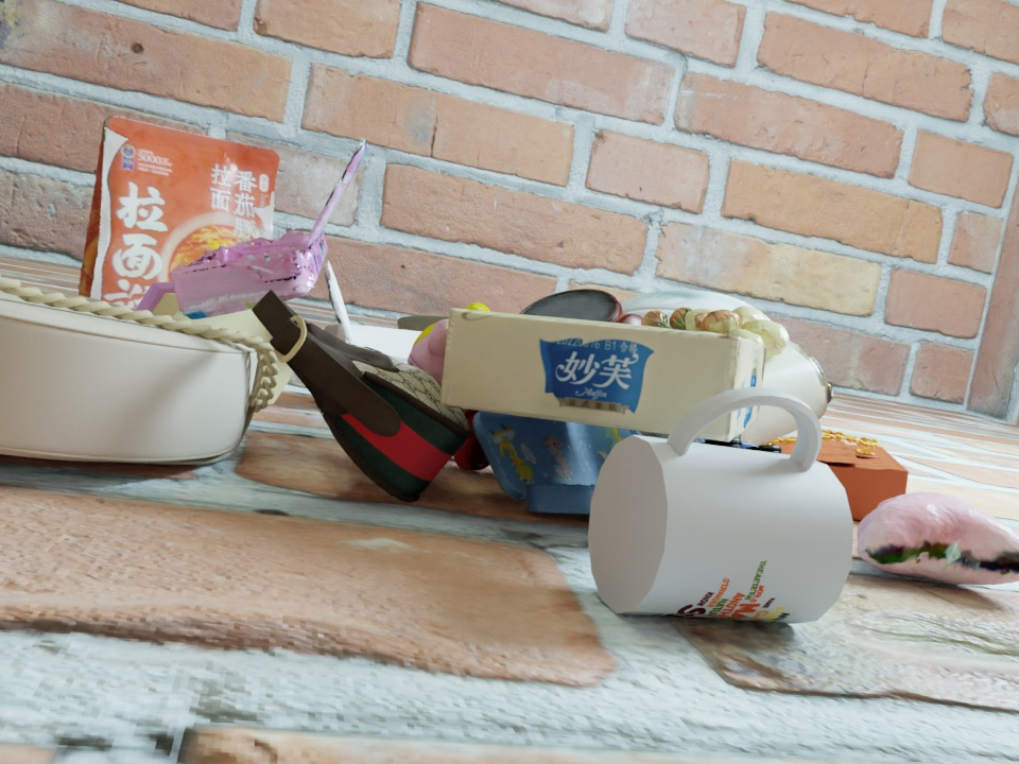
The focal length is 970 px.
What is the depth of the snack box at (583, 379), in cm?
58.2
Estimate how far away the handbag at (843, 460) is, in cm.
82.5
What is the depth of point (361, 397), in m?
0.523
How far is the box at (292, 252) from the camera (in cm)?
68.4
